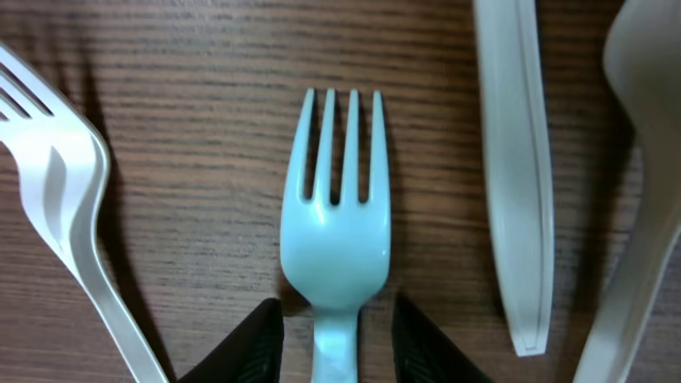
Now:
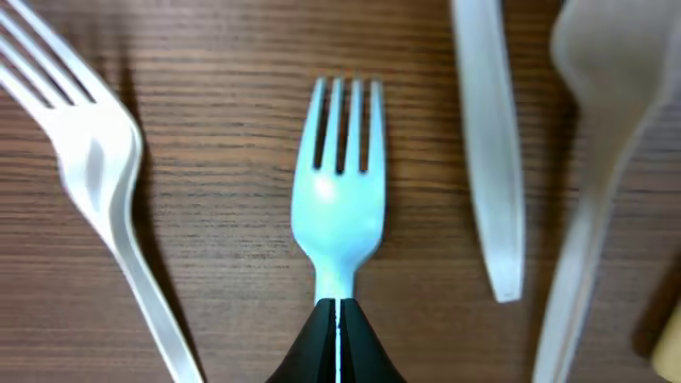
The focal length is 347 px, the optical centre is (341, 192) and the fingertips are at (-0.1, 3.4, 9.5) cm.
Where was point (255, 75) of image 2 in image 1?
[235, 86]
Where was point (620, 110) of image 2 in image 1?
out of view
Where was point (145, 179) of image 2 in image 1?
[114, 199]
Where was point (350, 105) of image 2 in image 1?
[346, 124]
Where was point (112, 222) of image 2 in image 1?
[75, 249]
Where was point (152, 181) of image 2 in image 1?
[123, 202]
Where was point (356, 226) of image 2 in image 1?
[356, 265]
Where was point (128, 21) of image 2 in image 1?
[87, 21]
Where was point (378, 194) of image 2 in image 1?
[381, 228]
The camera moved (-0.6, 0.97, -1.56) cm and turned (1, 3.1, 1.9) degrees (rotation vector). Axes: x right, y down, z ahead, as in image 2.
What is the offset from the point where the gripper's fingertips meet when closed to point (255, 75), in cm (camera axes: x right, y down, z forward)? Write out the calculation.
In image 1: (235, 86)
Lens distortion: small
Corrected for the turn = (235, 86) rotated by (-1, -3.1, -1.9) degrees = (211, 95)
Parallax in x = 211 - 255 = -44 px
Pixels from centre = 211 - 341 = -130 px
Depth = (focal length × move right - pixels from centre × move ahead) / parallax = (347 × (-0.6) - (-130) × (-1.56)) / (-44) = (-208.2 - 202.8) / (-44) = -411 / (-44) = 9.3 cm
Right of the camera = (x - centre x) × depth / focal length = (255 - 341) × 9.3 / 347 = -2.3 cm
Down from the camera = (y - centre y) × depth / focal length = (75 - 192) × 9.3 / 347 = -3.1 cm
Offset = (right, down, depth) - fingertips = (-2.3, -3.1, 9.3) - (-0.1, 3.4, 9.5) = (-2.2, -6.5, -0.2) cm
Between the fingers? no
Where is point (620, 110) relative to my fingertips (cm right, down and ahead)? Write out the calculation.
In image 1: out of view, so can't triangulate
Depth ≈ 8.4 cm
Right of the camera = (x - centre x) × depth / focal length = (620 - 341) × 8.4 / 347 = 6.8 cm
Down from the camera = (y - centre y) × depth / focal length = (110 - 192) × 8.4 / 347 = -2.0 cm
Offset = (right, down, depth) - fingertips = (6.8, -2.0, 8.4) - (-0.1, 3.4, 9.5) = (6.9, -5.4, -1.1) cm
Between the fingers? no
